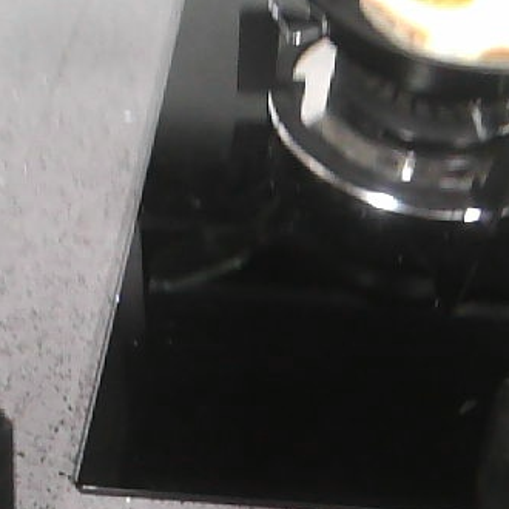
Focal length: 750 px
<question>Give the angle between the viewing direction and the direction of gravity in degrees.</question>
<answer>around 42°</answer>
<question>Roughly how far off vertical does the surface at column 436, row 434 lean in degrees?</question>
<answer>around 89°</answer>
